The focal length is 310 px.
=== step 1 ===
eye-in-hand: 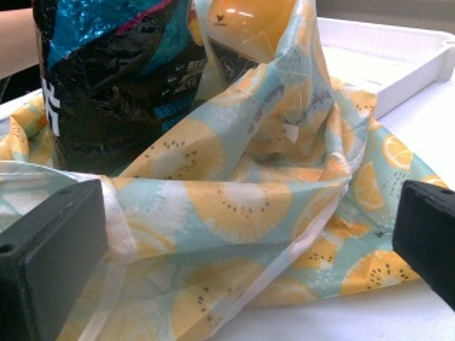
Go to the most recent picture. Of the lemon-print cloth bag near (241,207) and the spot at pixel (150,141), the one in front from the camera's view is the lemon-print cloth bag near (241,207).
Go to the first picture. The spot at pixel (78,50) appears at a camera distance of 11.1 centimeters.
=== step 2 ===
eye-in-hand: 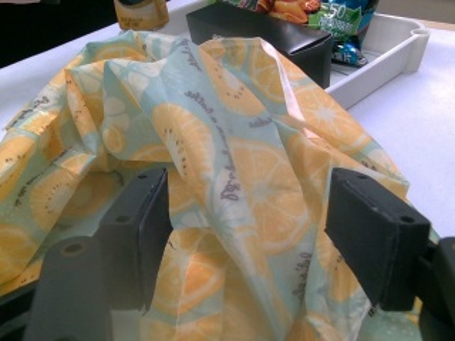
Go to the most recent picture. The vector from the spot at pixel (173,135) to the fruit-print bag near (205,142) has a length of 1.3 centimeters.
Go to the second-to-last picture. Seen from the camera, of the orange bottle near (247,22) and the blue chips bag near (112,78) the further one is the orange bottle.
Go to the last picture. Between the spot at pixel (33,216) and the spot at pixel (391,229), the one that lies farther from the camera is the spot at pixel (33,216).
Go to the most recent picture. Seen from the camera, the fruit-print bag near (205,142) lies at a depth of 12.5 centimeters.
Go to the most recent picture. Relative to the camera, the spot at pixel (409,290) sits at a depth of 7.2 centimeters.
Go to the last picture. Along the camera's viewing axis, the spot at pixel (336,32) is 30.5 centimeters out.
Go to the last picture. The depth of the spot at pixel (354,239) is 8.4 centimeters.
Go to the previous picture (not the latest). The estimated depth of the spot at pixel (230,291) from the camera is 13.4 centimeters.
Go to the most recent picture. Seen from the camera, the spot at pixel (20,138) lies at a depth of 18.1 centimeters.
